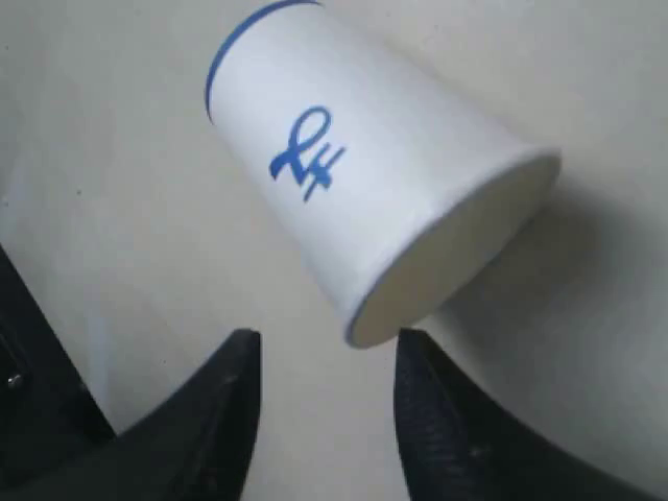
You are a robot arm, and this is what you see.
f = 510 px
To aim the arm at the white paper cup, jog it 14mm right and 45mm up.
